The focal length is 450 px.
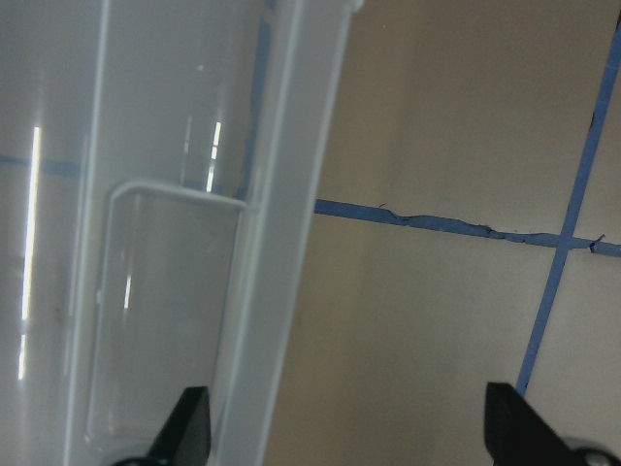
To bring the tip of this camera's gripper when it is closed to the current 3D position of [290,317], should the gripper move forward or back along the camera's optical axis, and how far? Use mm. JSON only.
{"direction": "forward", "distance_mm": 170}

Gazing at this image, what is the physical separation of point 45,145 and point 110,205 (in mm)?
54

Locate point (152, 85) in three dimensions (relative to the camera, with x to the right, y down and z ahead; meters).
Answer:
(-0.104, -0.092, 0.285)

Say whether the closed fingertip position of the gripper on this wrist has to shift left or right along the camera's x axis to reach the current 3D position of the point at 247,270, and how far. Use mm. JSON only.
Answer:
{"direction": "left", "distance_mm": 59}

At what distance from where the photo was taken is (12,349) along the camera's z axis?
31.8cm

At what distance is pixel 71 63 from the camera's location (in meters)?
0.279

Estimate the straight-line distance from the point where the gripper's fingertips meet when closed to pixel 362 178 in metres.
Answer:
0.180

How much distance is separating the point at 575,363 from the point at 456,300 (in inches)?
4.67

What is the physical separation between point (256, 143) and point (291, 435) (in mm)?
227

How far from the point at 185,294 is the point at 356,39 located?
0.208 metres

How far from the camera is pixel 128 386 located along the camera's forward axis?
13.07 inches

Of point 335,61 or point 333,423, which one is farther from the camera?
point 333,423

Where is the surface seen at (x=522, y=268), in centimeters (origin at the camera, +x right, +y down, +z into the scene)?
(15.4, 2.9, 33.6)

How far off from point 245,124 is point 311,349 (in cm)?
17.0

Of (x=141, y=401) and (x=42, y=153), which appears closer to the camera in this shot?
(x=42, y=153)

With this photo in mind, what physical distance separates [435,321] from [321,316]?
0.087 metres

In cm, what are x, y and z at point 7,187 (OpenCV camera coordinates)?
(-20.3, -2.8, 29.3)

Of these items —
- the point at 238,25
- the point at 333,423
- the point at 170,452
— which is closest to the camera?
the point at 170,452

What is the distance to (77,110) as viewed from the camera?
0.285 meters

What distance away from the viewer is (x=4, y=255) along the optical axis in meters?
0.303

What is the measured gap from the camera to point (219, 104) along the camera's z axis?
11.47 inches

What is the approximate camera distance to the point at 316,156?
304mm

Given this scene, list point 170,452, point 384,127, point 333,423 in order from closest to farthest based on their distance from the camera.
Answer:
point 170,452 → point 384,127 → point 333,423

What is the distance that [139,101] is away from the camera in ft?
0.941

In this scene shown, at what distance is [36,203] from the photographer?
0.296 meters

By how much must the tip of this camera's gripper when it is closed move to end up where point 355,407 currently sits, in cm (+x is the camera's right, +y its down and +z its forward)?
(2.0, 7.9, 19.2)
